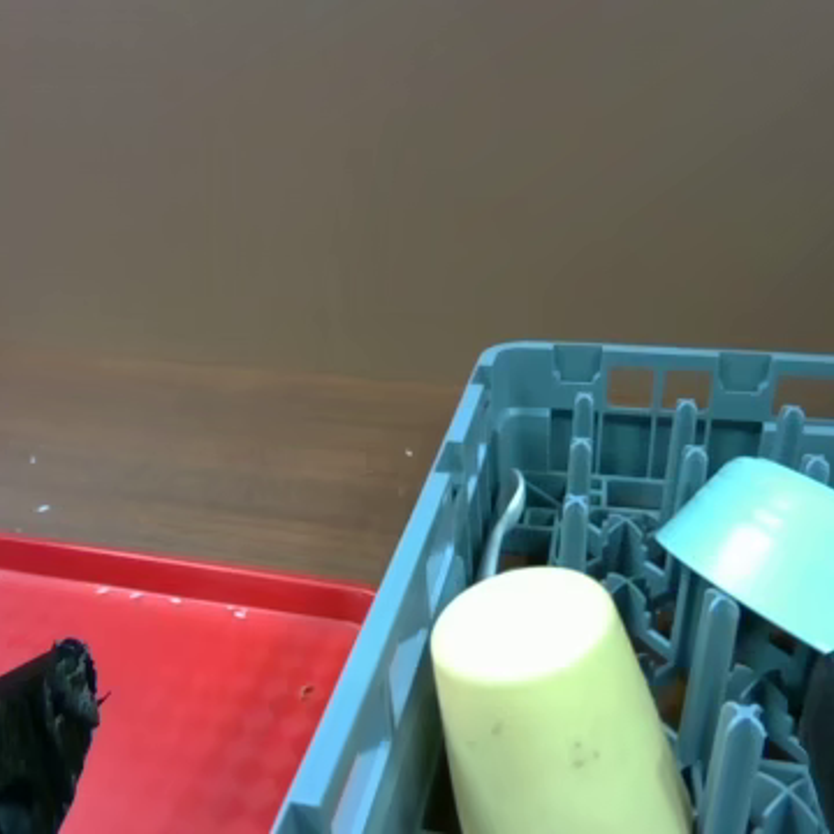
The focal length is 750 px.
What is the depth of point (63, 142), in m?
0.664
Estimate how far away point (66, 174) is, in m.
0.677
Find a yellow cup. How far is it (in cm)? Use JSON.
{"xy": [554, 733], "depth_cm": 20.5}
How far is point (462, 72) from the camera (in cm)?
55.9
